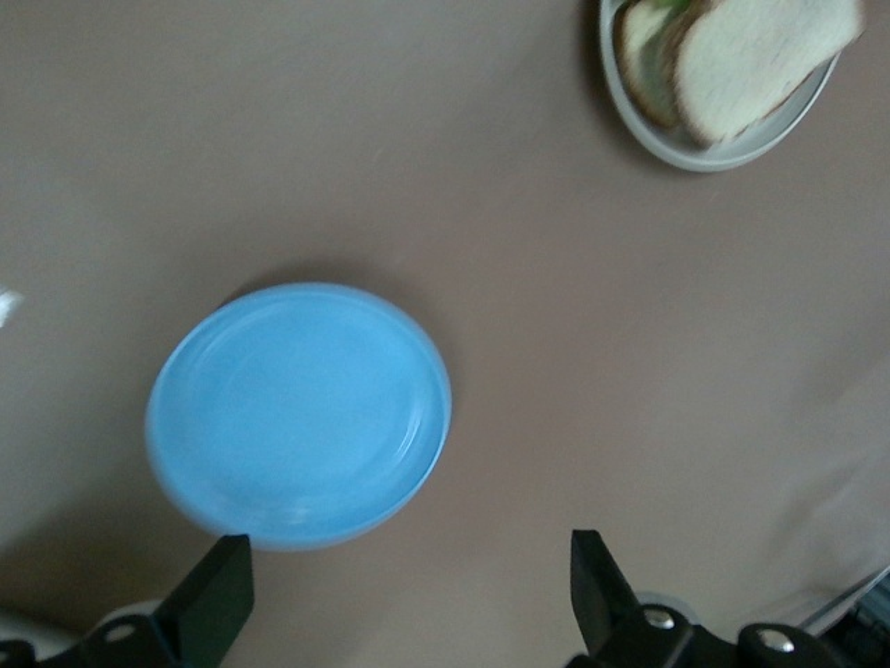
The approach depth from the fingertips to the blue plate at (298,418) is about 220 mm.
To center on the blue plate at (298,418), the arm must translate left.
